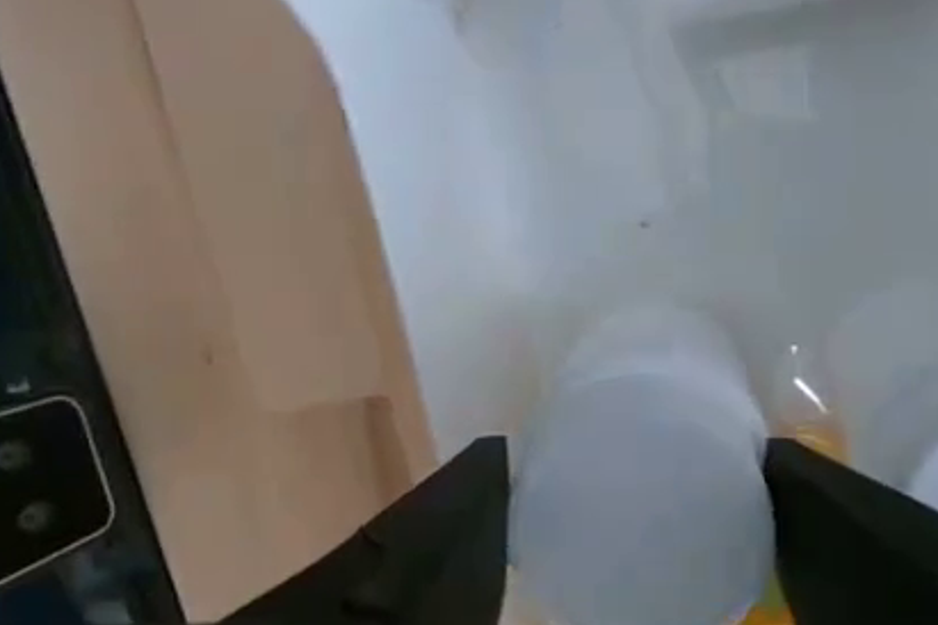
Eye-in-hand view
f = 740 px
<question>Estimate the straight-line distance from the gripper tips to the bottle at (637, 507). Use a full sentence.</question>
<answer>Measured from the fingertips, the bottle at (637, 507) is 1.2 cm away.</answer>
